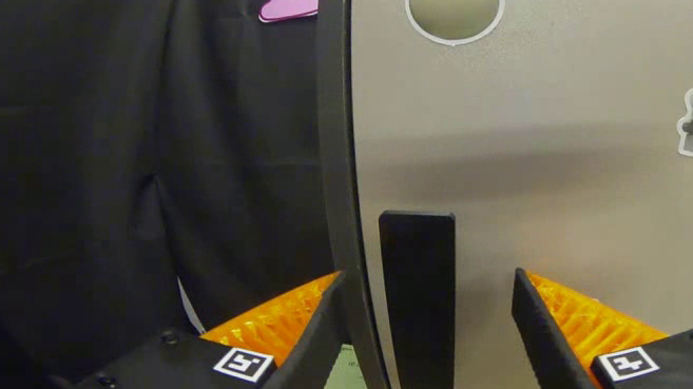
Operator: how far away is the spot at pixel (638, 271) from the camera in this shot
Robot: 4.9 inches.
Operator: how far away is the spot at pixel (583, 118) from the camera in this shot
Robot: 4.7 inches.
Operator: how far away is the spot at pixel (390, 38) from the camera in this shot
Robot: 5.7 inches.
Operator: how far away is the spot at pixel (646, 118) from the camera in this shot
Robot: 4.1 inches.
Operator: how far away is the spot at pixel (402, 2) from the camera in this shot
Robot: 5.4 inches.
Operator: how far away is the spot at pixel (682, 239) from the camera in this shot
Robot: 4.3 inches.
